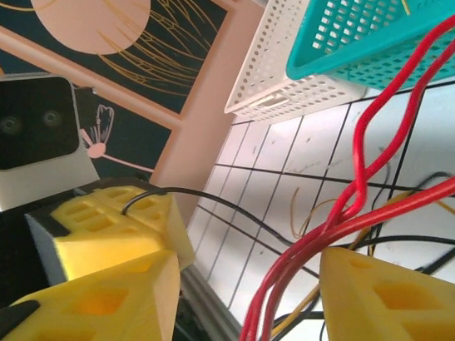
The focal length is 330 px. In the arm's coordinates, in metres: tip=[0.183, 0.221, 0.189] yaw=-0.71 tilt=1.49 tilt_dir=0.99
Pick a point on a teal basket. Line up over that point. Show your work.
Teal basket: at (359, 54)
Spot straight below the gripper: right of the image
Error right in the image ~ 0.044 m, after correcting for the viewing angle (in raw pixels, the point is left of the landing spot)
Error up in the image ~ 0.171 m
Image right, in the arm's axes = (cos(yaw), sin(yaw)) = (cos(-0.71), sin(-0.71)) = (0.758, -0.652)
Image up, in the arm's axes = (-sin(yaw), cos(yaw)) = (0.652, 0.758)
Move = error right * image right + error up * image up = 0.044 * (0.758, -0.652) + 0.171 * (0.652, 0.758) = (0.145, 0.101) m
Target = tip + move = (0.183, 0.221) + (0.145, 0.101) = (0.328, 0.322) m
Distance to move = sqrt(0.145**2 + 0.101**2) = 0.177 m
Lined up before the move (within 0.02 m)? 0.177 >= 0.02, so no
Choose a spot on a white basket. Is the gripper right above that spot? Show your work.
White basket: at (264, 95)
Spot straight below the gripper: right of the image
Error right in the image ~ -0.081 m
Error up in the image ~ 0.337 m
Image right, in the arm's axes = (cos(yaw), sin(yaw)) = (cos(-0.71), sin(-0.71)) = (0.758, -0.652)
Image up, in the arm's axes = (-sin(yaw), cos(yaw)) = (0.652, 0.758)
Move = error right * image right + error up * image up = -0.081 * (0.758, -0.652) + 0.337 * (0.652, 0.758) = (0.158, 0.308) m
Target = tip + move = (0.183, 0.221) + (0.158, 0.308) = (0.341, 0.529) m
Distance to move = sqrt(0.158**2 + 0.308**2) = 0.346 m
Lined up (within 0.02 m)? 0.346 >= 0.02, so no
